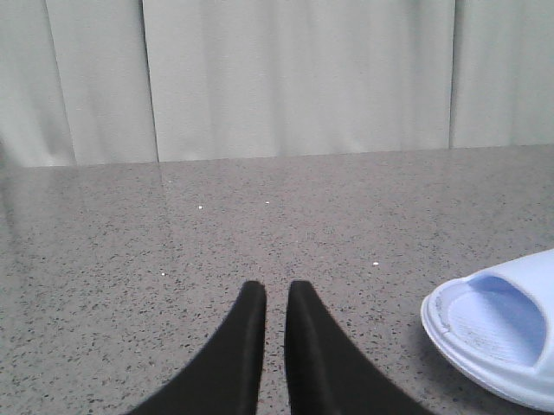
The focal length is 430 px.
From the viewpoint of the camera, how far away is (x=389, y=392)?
0.067 meters

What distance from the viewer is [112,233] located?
40.5 cm

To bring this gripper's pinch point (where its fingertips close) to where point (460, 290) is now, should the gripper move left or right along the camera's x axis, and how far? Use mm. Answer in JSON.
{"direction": "right", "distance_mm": 110}

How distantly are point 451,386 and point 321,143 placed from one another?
45.7cm

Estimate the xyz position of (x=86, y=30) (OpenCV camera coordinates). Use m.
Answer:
(-0.250, -0.209, 0.563)

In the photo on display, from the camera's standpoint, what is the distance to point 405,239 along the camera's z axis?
0.369 meters

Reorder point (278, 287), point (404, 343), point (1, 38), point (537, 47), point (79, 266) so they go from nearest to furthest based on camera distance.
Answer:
1. point (404, 343)
2. point (278, 287)
3. point (79, 266)
4. point (1, 38)
5. point (537, 47)

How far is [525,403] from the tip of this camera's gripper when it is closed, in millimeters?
147

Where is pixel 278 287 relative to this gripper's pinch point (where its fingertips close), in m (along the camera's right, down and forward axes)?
(0.001, 0.037, 0.191)

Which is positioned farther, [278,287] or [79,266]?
[79,266]

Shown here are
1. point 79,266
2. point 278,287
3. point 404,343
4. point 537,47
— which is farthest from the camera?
point 537,47

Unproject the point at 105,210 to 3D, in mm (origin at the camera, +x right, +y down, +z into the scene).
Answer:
(-185, 22, 461)

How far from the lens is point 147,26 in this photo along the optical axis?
562mm

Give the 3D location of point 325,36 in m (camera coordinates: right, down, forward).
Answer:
(0.066, -0.213, 0.594)

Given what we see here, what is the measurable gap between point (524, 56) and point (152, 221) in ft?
1.880

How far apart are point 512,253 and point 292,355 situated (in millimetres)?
304

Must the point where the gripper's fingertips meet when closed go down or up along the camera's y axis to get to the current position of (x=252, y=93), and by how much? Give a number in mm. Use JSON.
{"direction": "up", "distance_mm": 170}

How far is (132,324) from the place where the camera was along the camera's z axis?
0.900 ft

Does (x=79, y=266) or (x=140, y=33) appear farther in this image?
(x=140, y=33)

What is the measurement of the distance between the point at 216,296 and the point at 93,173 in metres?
0.373

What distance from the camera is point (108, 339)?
0.862ft

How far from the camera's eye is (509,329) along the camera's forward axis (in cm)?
23.6

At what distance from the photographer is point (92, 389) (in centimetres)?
22.5

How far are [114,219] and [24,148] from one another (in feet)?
0.923

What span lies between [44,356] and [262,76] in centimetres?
44.7

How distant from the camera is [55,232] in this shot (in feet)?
1.357

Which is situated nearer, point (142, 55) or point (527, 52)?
point (142, 55)
